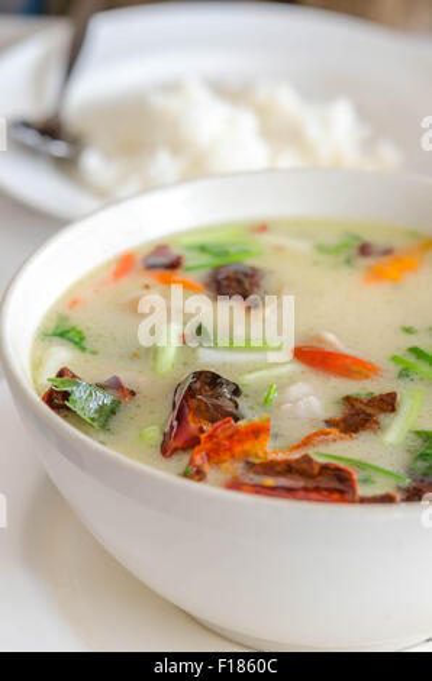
Compute the real length of the white rice at (222, 135). In inches, please. 6.5 inches
What's the camera's distance to the cilantro leaf at (89, 402) (inches)? 19.4 inches
Find the depth of the white rice at (222, 135). In inches, please. 32.9 inches
